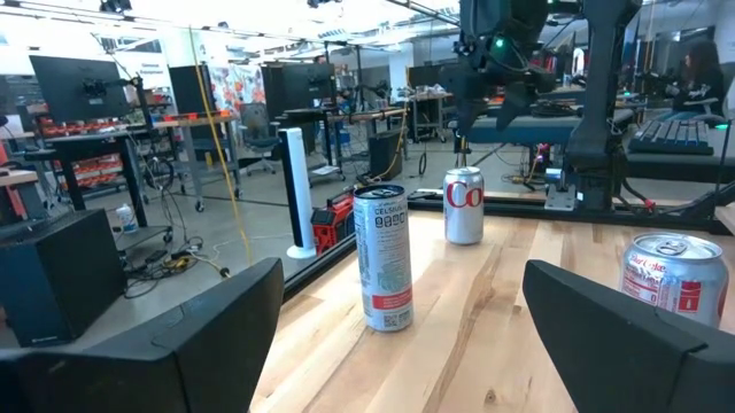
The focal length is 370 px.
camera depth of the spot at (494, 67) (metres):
0.48
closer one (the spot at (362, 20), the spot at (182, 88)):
spot at (182, 88)
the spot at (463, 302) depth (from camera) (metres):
0.46
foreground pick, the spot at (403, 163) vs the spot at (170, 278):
spot at (170, 278)
